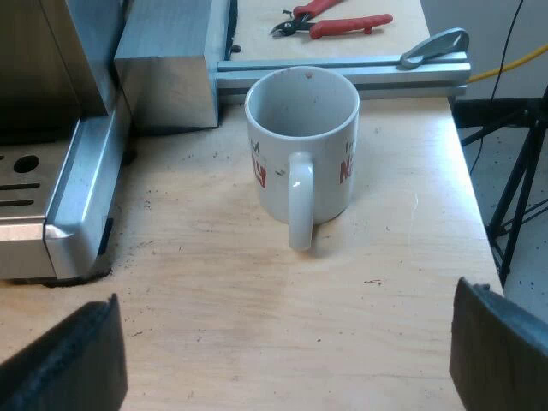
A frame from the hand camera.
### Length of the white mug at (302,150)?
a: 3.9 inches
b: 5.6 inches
b

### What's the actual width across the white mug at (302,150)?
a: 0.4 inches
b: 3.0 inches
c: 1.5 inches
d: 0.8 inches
b

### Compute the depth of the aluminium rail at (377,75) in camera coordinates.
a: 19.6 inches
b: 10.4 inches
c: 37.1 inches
a

